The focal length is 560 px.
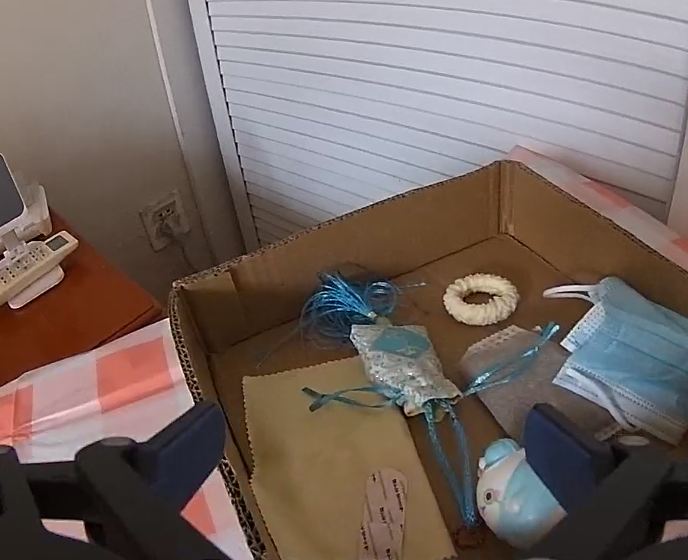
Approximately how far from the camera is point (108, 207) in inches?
35.37

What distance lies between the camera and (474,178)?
386 mm

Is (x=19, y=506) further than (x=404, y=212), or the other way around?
(x=404, y=212)

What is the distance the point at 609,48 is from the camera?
1.392 ft

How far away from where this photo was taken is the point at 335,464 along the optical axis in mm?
276

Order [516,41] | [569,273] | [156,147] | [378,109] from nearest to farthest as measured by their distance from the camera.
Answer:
[569,273]
[516,41]
[378,109]
[156,147]

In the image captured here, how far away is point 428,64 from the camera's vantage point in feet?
1.908

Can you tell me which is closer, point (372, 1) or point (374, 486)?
point (374, 486)

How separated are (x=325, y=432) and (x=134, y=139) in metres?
0.754

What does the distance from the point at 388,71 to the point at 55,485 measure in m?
0.617

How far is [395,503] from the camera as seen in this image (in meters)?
0.254

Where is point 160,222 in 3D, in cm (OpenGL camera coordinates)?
(-33.6, 10.5, -98.5)

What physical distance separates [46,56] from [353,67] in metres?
0.467

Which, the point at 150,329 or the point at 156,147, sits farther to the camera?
the point at 156,147

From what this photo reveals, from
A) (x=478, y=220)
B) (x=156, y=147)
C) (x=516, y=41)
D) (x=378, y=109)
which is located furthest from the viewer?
(x=156, y=147)

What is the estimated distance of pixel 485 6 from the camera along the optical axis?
48.9cm

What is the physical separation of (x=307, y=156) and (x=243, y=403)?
567mm

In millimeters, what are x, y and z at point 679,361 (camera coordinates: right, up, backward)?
(164, -40, -238)

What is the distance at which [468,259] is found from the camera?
15.96 inches

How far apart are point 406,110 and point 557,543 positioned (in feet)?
2.053

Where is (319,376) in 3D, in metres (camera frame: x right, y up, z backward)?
(-0.015, -0.057, -0.331)

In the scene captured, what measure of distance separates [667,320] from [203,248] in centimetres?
93.4

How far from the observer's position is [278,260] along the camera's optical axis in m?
0.350
